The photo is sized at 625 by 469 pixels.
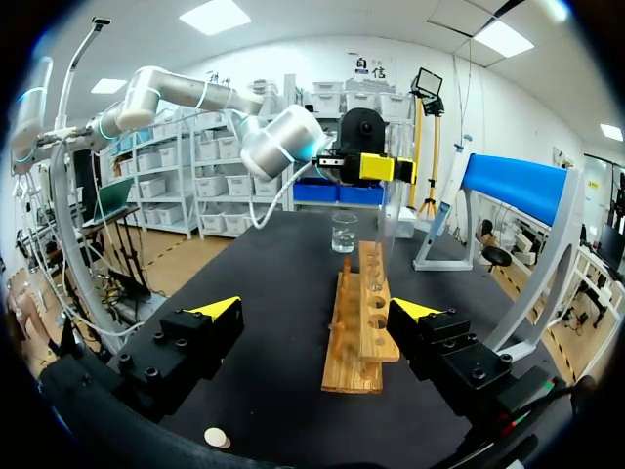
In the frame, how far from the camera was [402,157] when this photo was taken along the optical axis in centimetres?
18.3

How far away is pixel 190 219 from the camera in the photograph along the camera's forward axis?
2439mm

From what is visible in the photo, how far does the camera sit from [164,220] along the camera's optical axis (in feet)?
7.99

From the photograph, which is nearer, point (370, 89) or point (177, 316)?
point (177, 316)

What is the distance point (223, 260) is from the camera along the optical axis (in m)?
0.46

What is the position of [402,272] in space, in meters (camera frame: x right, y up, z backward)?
(0.187, -0.094, -0.415)

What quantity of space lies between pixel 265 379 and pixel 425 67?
2.98 meters

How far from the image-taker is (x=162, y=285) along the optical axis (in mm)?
1418

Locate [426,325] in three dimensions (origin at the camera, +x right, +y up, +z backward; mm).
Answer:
(43, -38, -66)

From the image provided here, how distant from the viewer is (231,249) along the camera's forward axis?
513 mm

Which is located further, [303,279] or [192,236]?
[192,236]

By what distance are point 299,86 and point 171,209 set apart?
238.8 cm

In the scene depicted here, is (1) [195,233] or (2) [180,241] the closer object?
(2) [180,241]

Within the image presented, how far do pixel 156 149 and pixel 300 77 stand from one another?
8.304 ft

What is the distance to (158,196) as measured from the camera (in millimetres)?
2378

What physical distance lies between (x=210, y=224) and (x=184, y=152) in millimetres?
1026

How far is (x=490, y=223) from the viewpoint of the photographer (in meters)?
1.35
